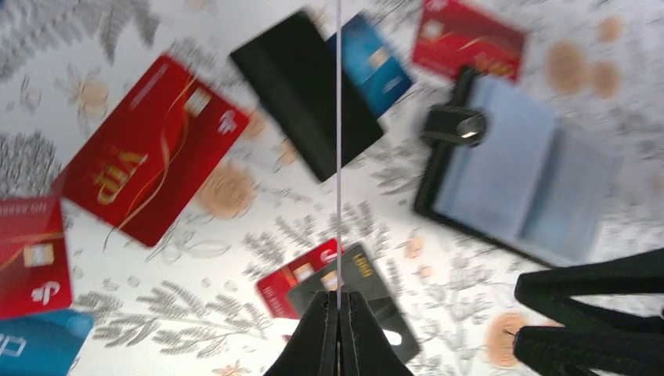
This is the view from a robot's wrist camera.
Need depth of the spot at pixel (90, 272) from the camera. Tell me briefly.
The spot at pixel (90, 272) appears at a camera distance of 0.163 m.
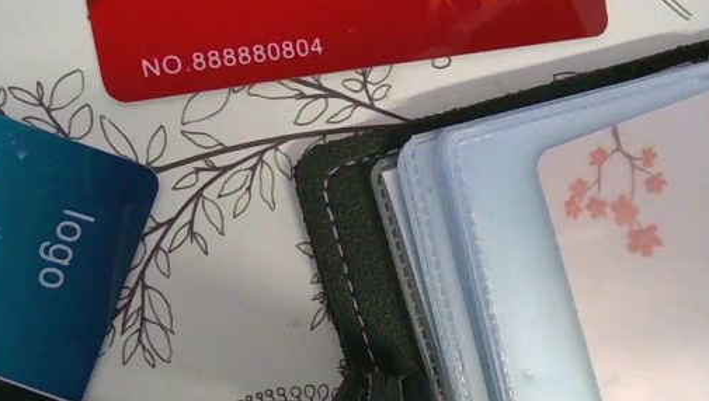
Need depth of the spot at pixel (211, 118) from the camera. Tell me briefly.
The spot at pixel (211, 118) appears at a camera distance of 0.092 m.
